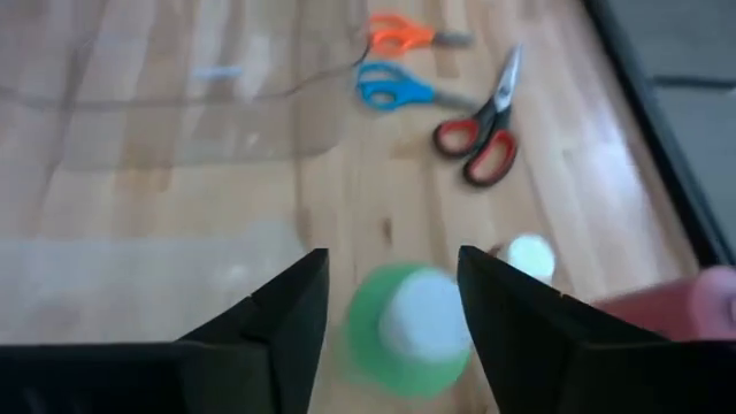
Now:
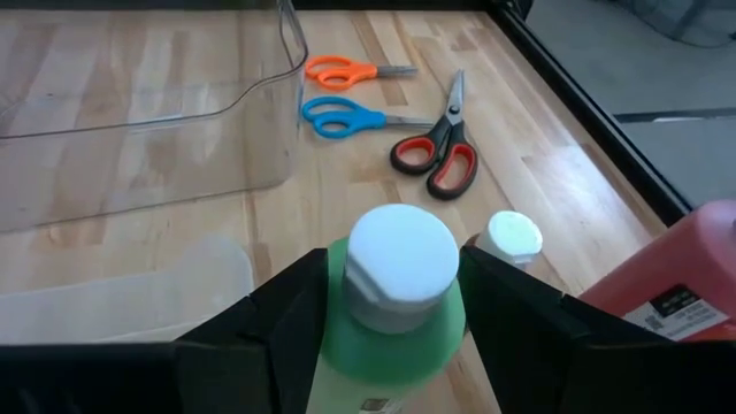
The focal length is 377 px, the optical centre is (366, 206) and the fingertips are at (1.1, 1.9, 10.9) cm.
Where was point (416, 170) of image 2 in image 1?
[455, 154]
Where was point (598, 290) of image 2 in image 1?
[605, 307]
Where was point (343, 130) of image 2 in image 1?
[390, 102]
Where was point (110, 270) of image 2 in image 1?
[177, 220]
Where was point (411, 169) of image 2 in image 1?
[450, 152]
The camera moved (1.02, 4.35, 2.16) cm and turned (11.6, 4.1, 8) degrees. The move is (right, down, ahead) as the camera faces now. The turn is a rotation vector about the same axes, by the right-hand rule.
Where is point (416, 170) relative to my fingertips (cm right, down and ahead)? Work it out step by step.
Match in image 1: (455, 154)
Lens distortion: small
With the camera's turn undone = (455, 154) rotated by (-11.6, -4.1, -8) degrees = (424, 221)
Disparity in y = 221 - 170 = 51 px
Pixels from centre = 221 - 206 = 15 px
Depth = (focal length × move down - pixels from centre × move ahead) / disparity = (377 × 4.35 - 15 × 2.16) / 51 = (1639.95 - 32.4) / 51 = 1607.55 / 51 = 31.5 cm
Right of the camera = (x - centre x) × depth / focal length = (416 - 366) × 31.5 / 377 = 4.2 cm
Down from the camera = (y - centre y) × depth / focal length = (170 - 206) × 31.5 / 377 = -3.0 cm
Offset = (right, down, depth) - fingertips = (4.2, -3.0, 31.5) - (1.1, 1.9, 10.9) = (3.1, -4.9, 20.6) cm
Would the fingertips close on that exact spot? no
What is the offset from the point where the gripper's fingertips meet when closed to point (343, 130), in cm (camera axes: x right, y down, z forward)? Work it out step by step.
Match in image 1: (390, 102)
Lens distortion: small
With the camera's turn undone = (390, 102) rotated by (-11.6, -4.1, -8) degrees = (354, 180)
Disparity in y = 180 - 130 = 50 px
Pixels from centre = 180 - 206 = -26 px
Depth = (focal length × move down - pixels from centre × move ahead) / disparity = (377 × 4.35 - (-26) × 2.16) / 50 = (1639.95 - (-56.16)) / 50 = 1696.11 / 50 = 33.9 cm
Right of the camera = (x - centre x) × depth / focal length = (343 - 366) × 33.9 / 377 = -2.1 cm
Down from the camera = (y - centre y) × depth / focal length = (130 - 206) × 33.9 / 377 = -6.8 cm
Offset = (right, down, depth) - fingertips = (-2.1, -6.8, 33.9) - (1.1, 1.9, 10.9) = (-3.2, -8.7, 23.0) cm
Would the fingertips close on that exact spot? no
